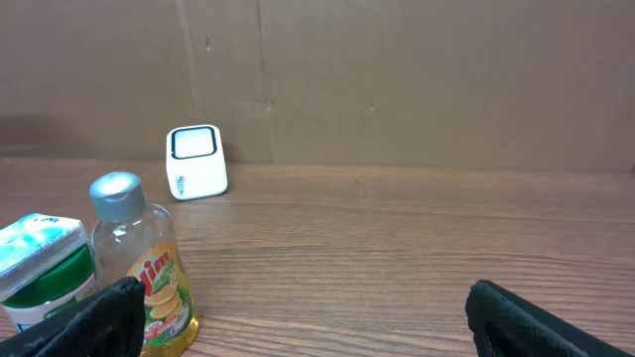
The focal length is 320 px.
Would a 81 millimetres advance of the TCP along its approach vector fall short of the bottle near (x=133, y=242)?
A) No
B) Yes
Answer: B)
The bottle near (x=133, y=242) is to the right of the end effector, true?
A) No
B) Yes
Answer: A)
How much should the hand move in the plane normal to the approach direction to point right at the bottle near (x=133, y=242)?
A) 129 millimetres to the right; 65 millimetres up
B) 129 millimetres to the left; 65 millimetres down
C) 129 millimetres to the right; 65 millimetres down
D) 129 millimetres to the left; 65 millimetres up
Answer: B)
